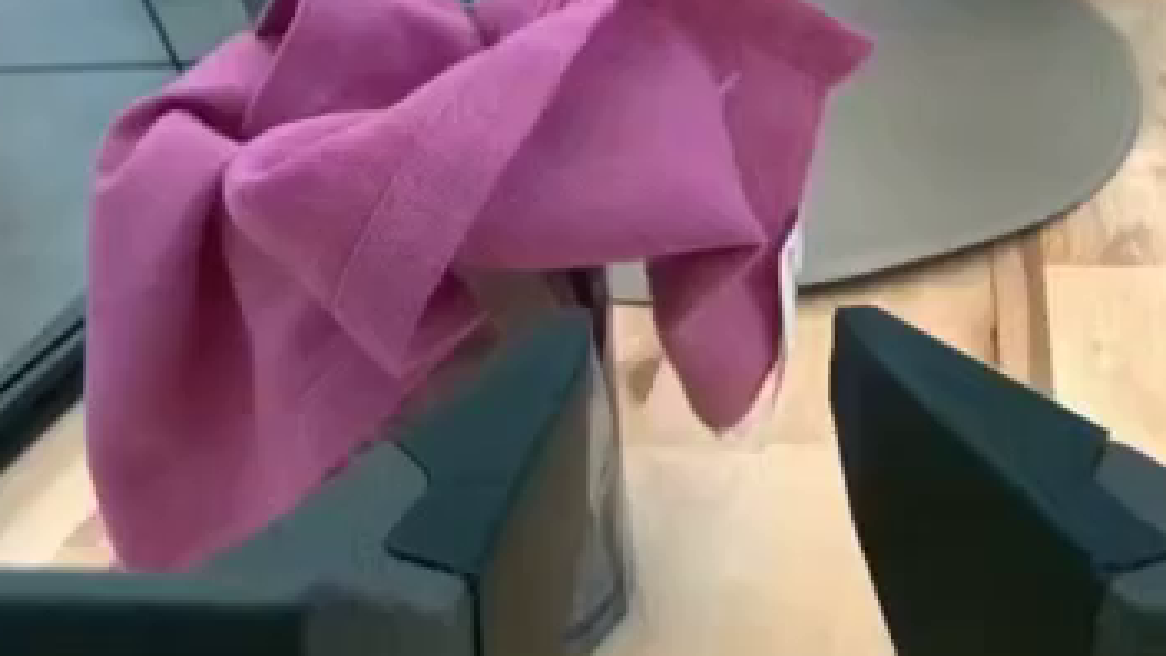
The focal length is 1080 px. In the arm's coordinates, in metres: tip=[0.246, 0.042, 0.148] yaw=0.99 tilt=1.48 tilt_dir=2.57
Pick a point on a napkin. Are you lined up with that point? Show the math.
Napkin: at (452, 197)
Where the gripper would land if lowered vertically: below the image
Error right in the image ≈ -0.041 m
Error up in the image ≈ 0.069 m
Image right, in the arm's axes = (cos(yaw), sin(yaw)) = (cos(0.99), sin(0.99)) = (0.549, 0.836)
Image up, in the arm's axes = (-sin(yaw), cos(yaw)) = (-0.836, 0.549)
Move = error right × image right + error up × image up = -0.041 × (0.549, 0.836) + 0.069 × (-0.836, 0.549) = (-0.080, 0.004) m
Goal = tip + move = (0.246, 0.042) + (-0.080, 0.004) = (0.166, 0.046) m
Distance to move = √((-0.080)² + 0.004²) = 0.080 m
Lined up (within 0.02 m)? 0.080 ≥ 0.02, so no
